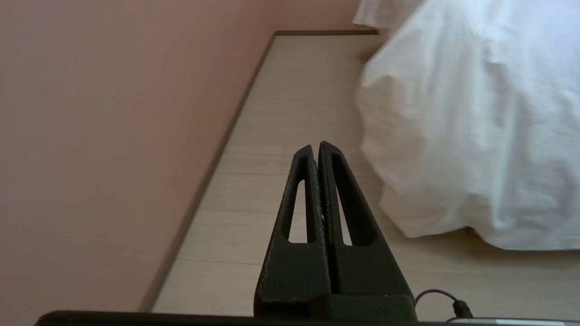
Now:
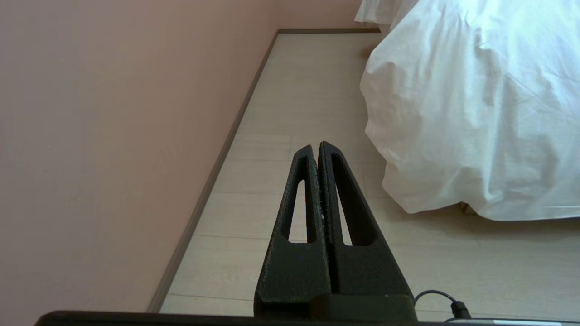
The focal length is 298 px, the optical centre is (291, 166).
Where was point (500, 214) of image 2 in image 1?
[510, 243]
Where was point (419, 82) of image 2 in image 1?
[421, 99]
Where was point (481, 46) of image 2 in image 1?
[491, 59]
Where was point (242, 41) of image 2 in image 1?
[234, 46]
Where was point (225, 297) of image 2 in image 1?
out of view
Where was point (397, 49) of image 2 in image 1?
[396, 61]
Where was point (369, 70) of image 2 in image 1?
[366, 83]
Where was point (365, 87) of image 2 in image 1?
[361, 100]
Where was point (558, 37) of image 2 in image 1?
out of view
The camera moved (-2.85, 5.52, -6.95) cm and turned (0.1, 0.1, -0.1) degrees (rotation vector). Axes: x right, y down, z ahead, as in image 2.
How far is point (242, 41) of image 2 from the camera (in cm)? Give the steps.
Match in image 1: (234, 46)
Lens distortion: small
Without the rotation = (234, 46) rotated by (-0.1, -0.1, 0.1) degrees = (234, 46)
Parallax in x = 234 - 242 = -8 px, too small to triangulate
Estimated depth ≈ 149.3 cm
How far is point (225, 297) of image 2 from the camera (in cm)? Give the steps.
Match in image 1: out of view, so can't triangulate
Estimated depth ≈ 76.0 cm
